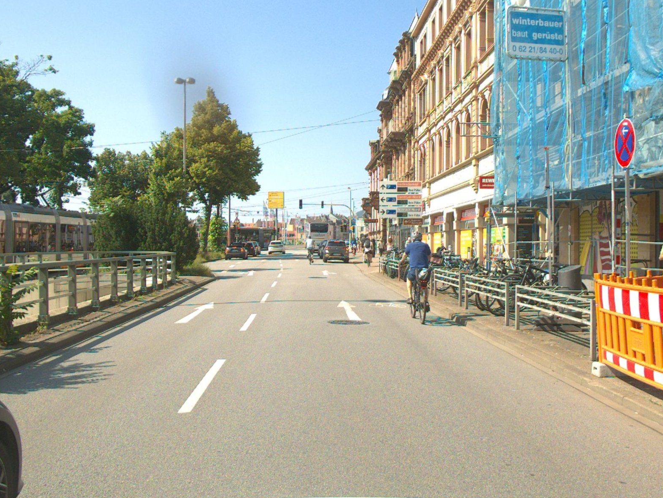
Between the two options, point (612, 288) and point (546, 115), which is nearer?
point (612, 288)

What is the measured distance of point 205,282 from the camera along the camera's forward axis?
26476mm

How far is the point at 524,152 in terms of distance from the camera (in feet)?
64.6

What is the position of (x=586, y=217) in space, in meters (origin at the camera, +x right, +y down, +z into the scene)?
(7.53, -0.89, 20.32)

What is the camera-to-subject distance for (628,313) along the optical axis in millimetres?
7159

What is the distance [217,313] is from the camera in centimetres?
1590

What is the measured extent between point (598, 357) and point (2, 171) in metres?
51.2

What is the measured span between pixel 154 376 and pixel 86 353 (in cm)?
272

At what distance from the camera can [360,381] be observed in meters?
7.86

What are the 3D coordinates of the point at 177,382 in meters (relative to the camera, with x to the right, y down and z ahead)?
(-1.78, 1.47, 7.91)

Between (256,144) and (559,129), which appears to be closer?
(559,129)

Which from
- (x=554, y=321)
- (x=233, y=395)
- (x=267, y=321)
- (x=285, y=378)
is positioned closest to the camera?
(x=233, y=395)

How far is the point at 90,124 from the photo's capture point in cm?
6162

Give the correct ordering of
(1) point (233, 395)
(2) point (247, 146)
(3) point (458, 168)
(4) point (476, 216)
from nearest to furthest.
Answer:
(1) point (233, 395) → (4) point (476, 216) → (3) point (458, 168) → (2) point (247, 146)

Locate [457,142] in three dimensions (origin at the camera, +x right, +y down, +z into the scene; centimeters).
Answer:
(674, -541, 3684)

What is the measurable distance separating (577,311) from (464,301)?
6.75 m

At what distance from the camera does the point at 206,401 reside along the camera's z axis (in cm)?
693

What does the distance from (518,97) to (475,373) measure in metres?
13.6

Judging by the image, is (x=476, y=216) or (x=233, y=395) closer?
(x=233, y=395)

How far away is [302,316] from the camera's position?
14.6 meters

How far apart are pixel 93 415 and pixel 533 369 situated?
5269 mm

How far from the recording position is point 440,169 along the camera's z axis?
41495 millimetres

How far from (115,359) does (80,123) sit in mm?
56802
